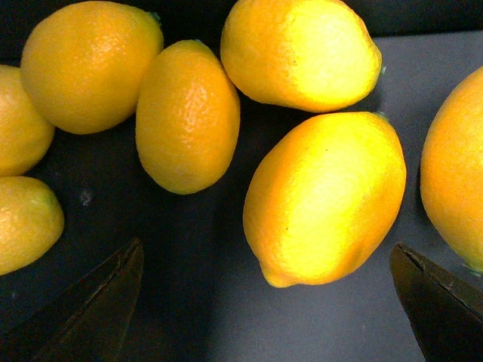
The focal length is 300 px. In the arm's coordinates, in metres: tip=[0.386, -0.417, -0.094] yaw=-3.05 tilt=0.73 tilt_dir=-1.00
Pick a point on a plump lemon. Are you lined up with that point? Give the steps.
Plump lemon: at (324, 197)
Where the gripper would land, going straight down: (281, 246)
Error right in the image ≈ 0.017 m
Error up in the image ≈ 0.020 m
Image right, in the arm's axes = (cos(yaw), sin(yaw)) = (cos(-3.05), sin(-3.05)) = (-0.996, -0.091)
Image up, in the arm's axes = (-sin(yaw), cos(yaw)) = (0.091, -0.996)
Move = error right × image right + error up × image up = 0.017 × (-0.996, -0.091) + 0.020 × (0.091, -0.996) = (-0.015, -0.021) m
Target = tip + move = (0.386, -0.417) + (-0.015, -0.021) = (0.371, -0.438) m
Distance to move = √((-0.015)² + (-0.021)²) = 0.026 m
Lined up (within 0.02 m)? 0.026 ≥ 0.02, so no
